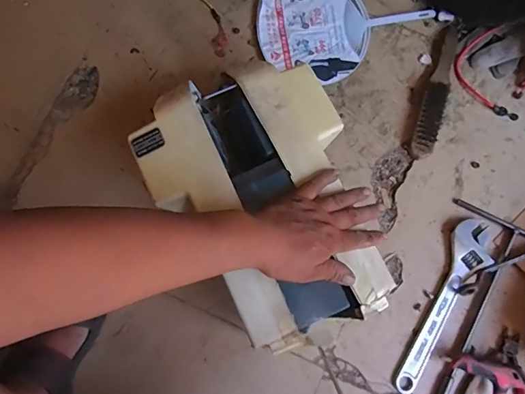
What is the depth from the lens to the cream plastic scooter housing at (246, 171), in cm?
58.0
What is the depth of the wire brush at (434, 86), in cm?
70.5
